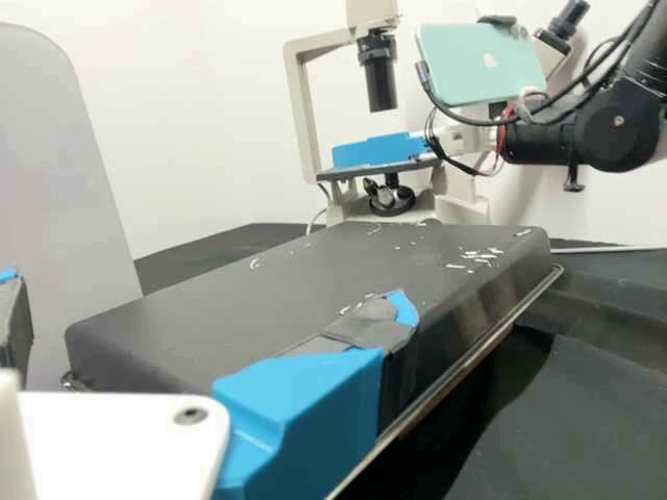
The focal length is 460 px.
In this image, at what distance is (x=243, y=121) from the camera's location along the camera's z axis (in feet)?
3.635

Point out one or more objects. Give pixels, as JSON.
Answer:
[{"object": "mint-green phone", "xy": [480, 60]}, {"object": "flat black case", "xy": [313, 292]}, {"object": "microscope", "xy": [381, 81]}]

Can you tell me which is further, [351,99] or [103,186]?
[351,99]

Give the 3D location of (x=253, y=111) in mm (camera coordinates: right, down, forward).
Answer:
(-178, -323, 1078)

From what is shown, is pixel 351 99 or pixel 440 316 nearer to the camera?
pixel 440 316

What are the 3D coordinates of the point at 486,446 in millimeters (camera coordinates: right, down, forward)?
(96, 121, 293)

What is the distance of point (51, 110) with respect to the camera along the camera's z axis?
1.200 ft

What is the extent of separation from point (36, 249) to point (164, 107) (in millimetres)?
766

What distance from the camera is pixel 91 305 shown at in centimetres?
39.0

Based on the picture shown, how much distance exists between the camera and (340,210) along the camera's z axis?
2.152ft

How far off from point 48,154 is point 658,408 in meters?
0.463

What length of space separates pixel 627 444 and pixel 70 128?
17.58 inches

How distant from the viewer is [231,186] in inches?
46.45

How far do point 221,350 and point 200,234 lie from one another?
897 millimetres

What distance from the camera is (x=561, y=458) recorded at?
273mm

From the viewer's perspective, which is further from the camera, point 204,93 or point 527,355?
point 204,93

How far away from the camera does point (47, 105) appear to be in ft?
1.193

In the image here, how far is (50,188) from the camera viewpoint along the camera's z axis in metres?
0.365
